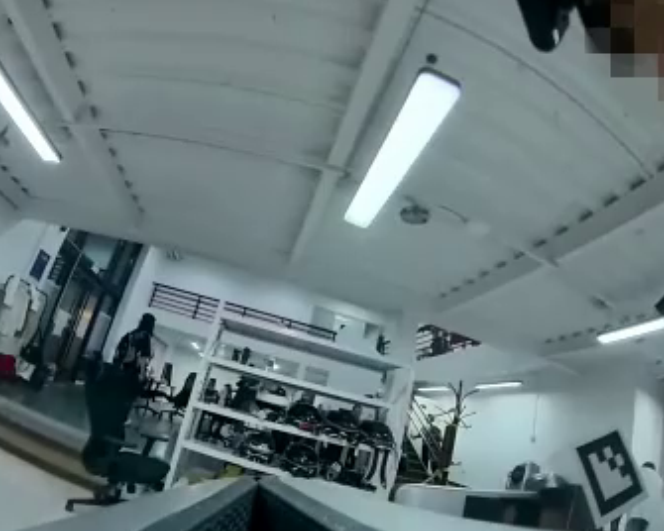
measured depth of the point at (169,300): 411 cm
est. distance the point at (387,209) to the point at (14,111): 286 cm
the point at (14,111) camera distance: 126 cm
